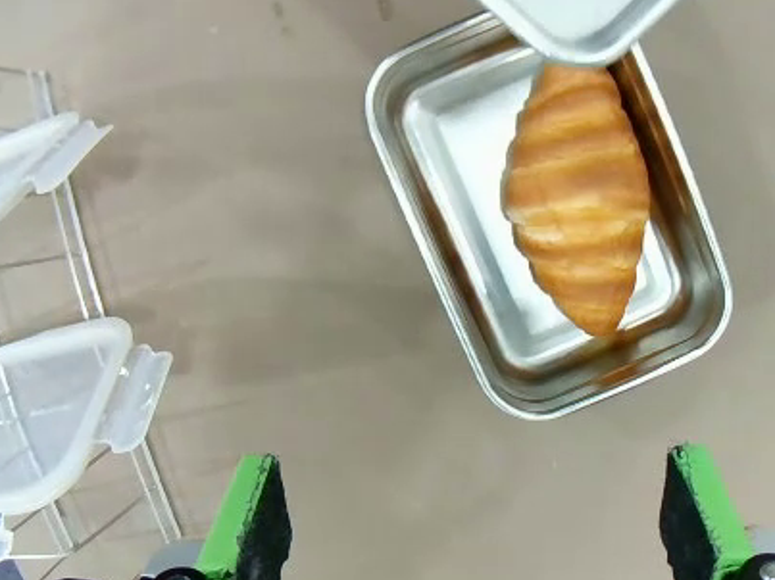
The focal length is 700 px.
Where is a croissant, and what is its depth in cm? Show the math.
Position in the image: (577, 179)
Edges: (502, 186), (649, 211)
Size in the image = √((649 - 502)² + (211 - 186)²) = 149 px
Actual size ≈ 7.1 cm
Depth = focal length · actual size / size in the image = 700 · 7.1 / 149 = 33.4 cm
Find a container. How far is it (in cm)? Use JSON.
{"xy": [445, 102], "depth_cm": 35.6}
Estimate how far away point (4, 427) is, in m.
0.29
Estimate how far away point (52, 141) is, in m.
0.29
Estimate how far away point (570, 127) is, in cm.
32.2
